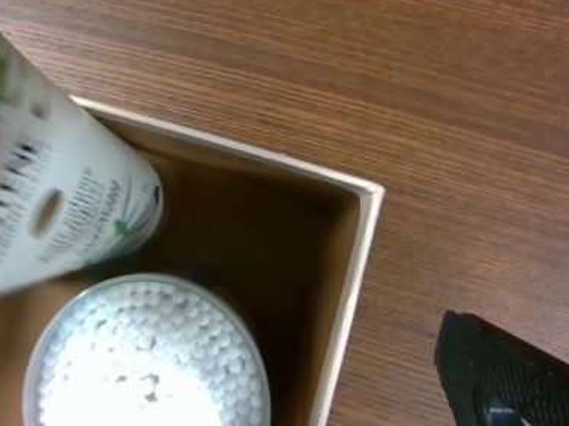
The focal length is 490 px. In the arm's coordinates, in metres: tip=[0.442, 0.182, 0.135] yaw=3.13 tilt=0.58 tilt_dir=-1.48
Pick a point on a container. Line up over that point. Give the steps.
Container: at (146, 357)
Where the gripper would land: (237, 268)
Gap right in the picture ~ -0.027 m
Gap up in the picture ~ -0.021 m
Picture right, in the arm's axes = (cos(yaw), sin(yaw)) = (cos(3.13), sin(3.13)) = (-1.000, 0.012)
Picture up, in the arm's axes = (-sin(yaw), cos(yaw)) = (-0.012, -1.000)
Move = gap right * picture right + gap up * picture up = -0.027 * (-1.000, 0.012) + (-0.021) * (-0.012, -1.000) = (0.027, 0.021) m
Target = tip + move = (0.442, 0.182) + (0.027, 0.021) = (0.469, 0.203) m
Distance to move = sqrt(0.027**2 + 0.021**2) = 0.034 m
Lined up before the move (within 0.02 m)? 0.034 >= 0.02, so no
